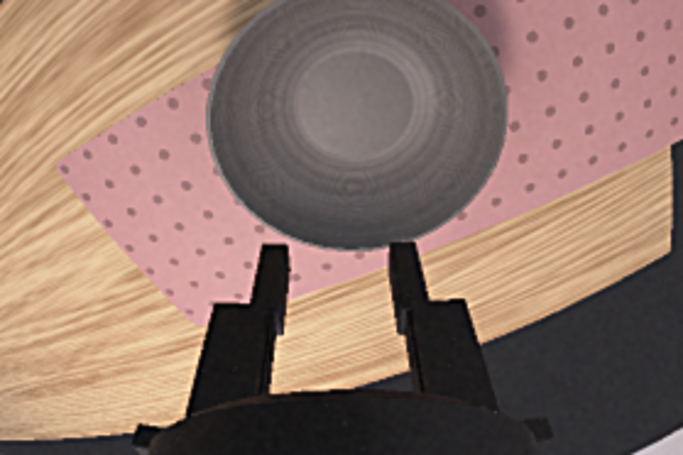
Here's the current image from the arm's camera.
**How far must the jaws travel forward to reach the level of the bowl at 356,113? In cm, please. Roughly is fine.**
about 17 cm

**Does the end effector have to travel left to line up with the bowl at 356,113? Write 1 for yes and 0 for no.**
0

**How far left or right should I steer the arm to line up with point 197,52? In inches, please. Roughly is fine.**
left 4 in

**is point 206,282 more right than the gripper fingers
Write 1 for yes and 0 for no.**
0

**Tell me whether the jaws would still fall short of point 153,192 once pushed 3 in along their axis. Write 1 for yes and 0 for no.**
1

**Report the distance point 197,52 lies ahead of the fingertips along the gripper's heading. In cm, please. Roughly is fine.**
about 17 cm

